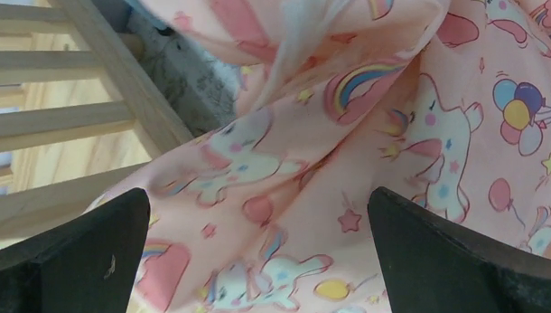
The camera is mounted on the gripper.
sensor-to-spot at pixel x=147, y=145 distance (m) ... 0.35
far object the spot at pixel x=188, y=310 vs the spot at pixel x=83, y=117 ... spot at pixel x=83, y=117
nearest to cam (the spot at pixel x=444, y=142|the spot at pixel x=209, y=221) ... spot at pixel x=444, y=142
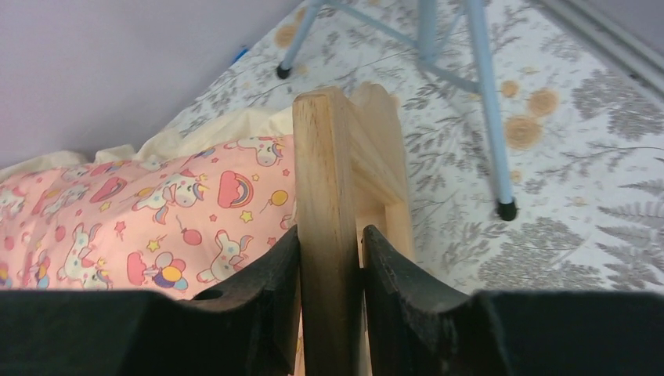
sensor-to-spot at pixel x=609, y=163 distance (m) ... 0.35
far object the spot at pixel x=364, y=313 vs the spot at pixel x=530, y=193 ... spot at pixel x=530, y=193
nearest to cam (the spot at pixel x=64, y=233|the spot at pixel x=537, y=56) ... spot at pixel x=64, y=233
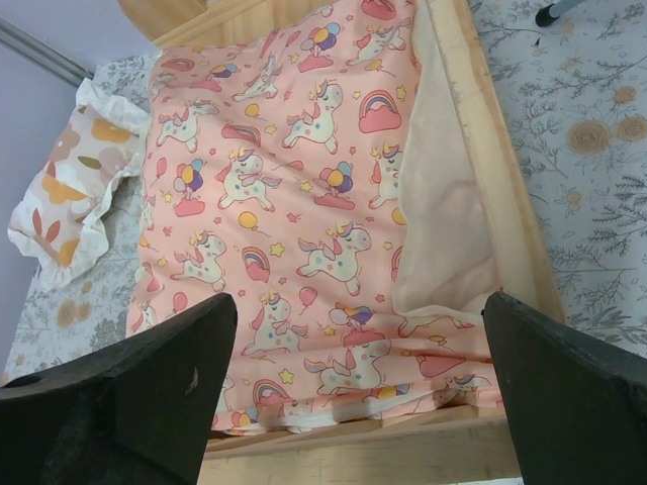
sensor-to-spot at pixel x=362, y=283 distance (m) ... 0.33
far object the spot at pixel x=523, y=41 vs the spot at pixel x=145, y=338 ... spot at pixel x=523, y=41
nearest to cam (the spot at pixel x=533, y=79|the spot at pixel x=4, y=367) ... spot at pixel x=533, y=79
